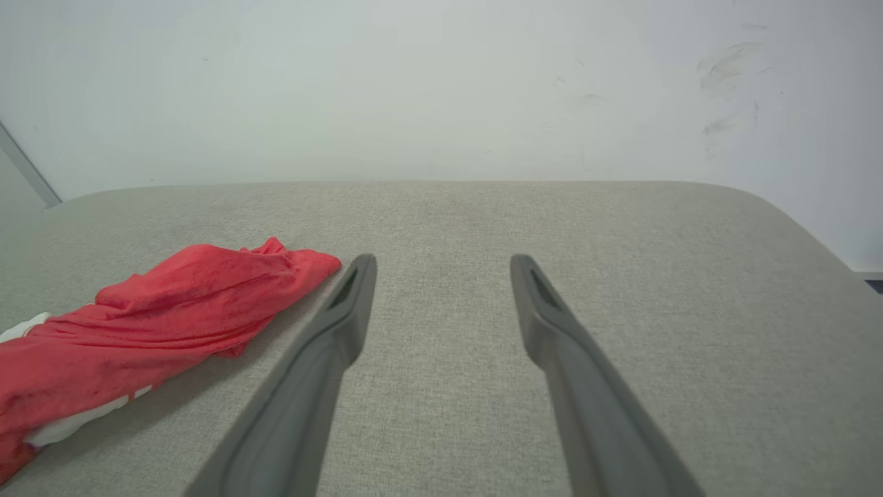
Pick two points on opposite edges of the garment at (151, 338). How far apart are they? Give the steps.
True span ~ 6.7 cm
Edge pixels: (121, 282), (171, 375)
Apparent span = sqrt((171 - 121)**2 + (375 - 282)**2) = 106 px
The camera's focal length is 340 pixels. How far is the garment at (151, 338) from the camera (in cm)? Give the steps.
Depth = focal length * true span / apparent span = 340 * 6.7 / 106 = 21.5 cm
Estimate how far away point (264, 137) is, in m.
0.634
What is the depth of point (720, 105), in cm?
50.7
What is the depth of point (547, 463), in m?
0.184
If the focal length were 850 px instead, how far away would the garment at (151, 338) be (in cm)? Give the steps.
Depth = focal length * true span / apparent span = 850 * 6.7 / 106 = 53.7 cm
